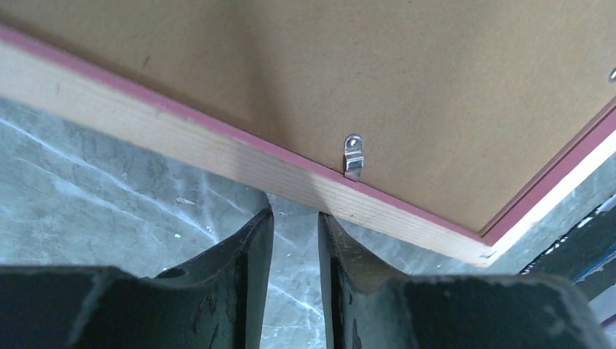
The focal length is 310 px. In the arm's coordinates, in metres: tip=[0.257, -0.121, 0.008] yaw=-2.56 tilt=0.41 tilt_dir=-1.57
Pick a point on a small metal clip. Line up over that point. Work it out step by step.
Small metal clip: at (354, 156)
Where the gripper would land: (292, 208)
Offset right in the image ≈ 0.025 m
Offset up in the image ≈ 0.031 m
Image right, in the arm's axes = (cos(yaw), sin(yaw)) = (cos(-2.56), sin(-2.56)) = (-0.836, -0.549)
Image up, in the arm's axes = (-sin(yaw), cos(yaw)) = (0.549, -0.836)
Move = offset right · image right + offset up · image up = 0.025 · (-0.836, -0.549) + 0.031 · (0.549, -0.836) = (-0.004, -0.040) m
Goal = tip + move = (0.257, -0.121) + (-0.004, -0.040) = (0.253, -0.161) m
Length of the move = √((-0.004)² + (-0.040)²) = 0.040 m
Lined up to begin with (within 0.02 m)? 0.040 ≥ 0.02, so no
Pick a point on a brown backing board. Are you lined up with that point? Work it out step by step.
Brown backing board: at (465, 81)
Where the gripper would land: (292, 208)
Offset right in the image ≈ 0.070 m
Offset up in the image ≈ 0.061 m
Image right, in the arm's axes = (cos(yaw), sin(yaw)) = (cos(-2.56), sin(-2.56)) = (-0.836, -0.549)
Image up, in the arm's axes = (-sin(yaw), cos(yaw)) = (0.549, -0.836)
Move = offset right · image right + offset up · image up = 0.070 · (-0.836, -0.549) + 0.061 · (0.549, -0.836) = (-0.025, -0.089) m
Goal = tip + move = (0.257, -0.121) + (-0.025, -0.089) = (0.232, -0.210) m
Length of the move = √((-0.025)² + (-0.089)²) = 0.092 m
Lined up (within 0.02 m)? 0.092 ≥ 0.02, so no
